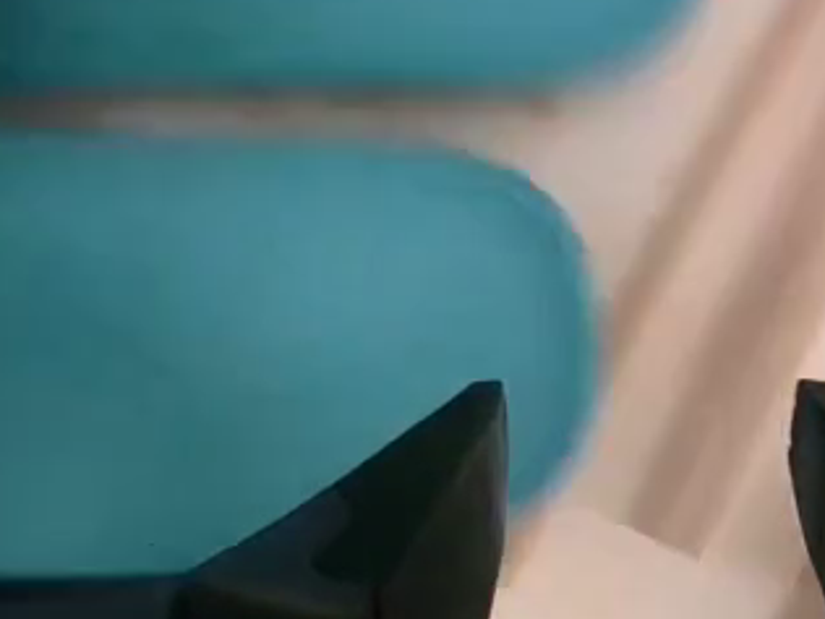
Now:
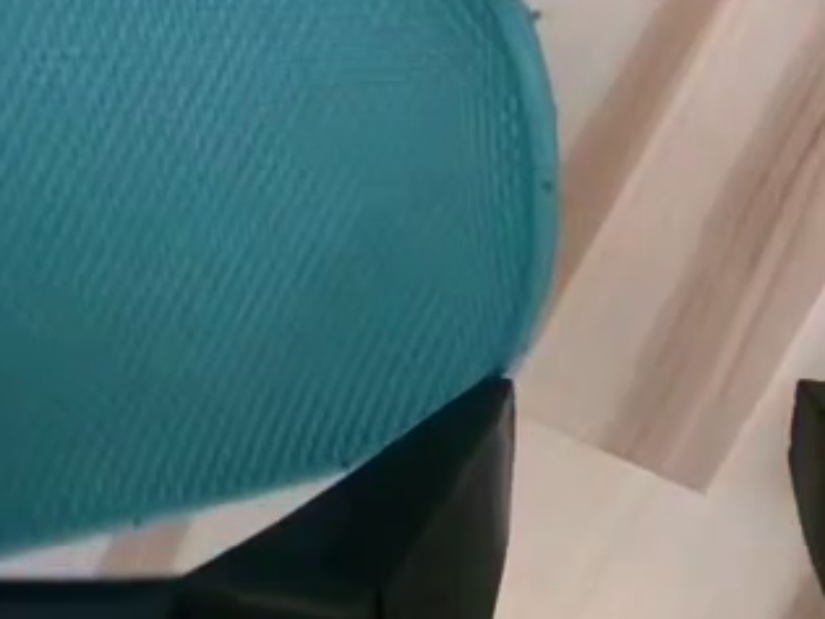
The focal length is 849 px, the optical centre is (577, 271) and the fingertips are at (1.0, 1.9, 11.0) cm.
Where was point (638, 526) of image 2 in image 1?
[650, 583]
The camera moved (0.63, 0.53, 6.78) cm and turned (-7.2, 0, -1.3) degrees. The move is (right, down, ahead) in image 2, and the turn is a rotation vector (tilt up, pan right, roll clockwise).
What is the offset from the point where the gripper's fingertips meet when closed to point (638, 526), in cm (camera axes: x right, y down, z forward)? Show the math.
Same point in image 1: (650, 583)
Lens distortion: small
Corrected for the turn = (650, 583) rotated by (7.2, 0, 1.3) degrees = (642, 468)
Shift in y = 468 - 526 = -58 px
Pixels from centre = 468 - 271 = 197 px
Depth = (focal length · move down - pixels from centre · move ahead) / shift = (849 · 0.53 - 197 · 6.78) / (-58) = (449.97 - 1335.66) / (-58) = -885.69 / (-58) = 15.3 cm
Right of the camera = (x - centre x) · depth / focal length = (638 - 577) · 15.3 / 849 = 1.1 cm
Down from the camera = (y - centre y) · depth / focal length = (526 - 271) · 15.3 / 849 = 4.6 cm
Offset = (right, down, depth) - fingertips = (1.1, 4.6, 15.3) - (1.0, 1.9, 11.0) = (0.1, 2.7, 4.3) cm
Is that point where the fingertips would close? no
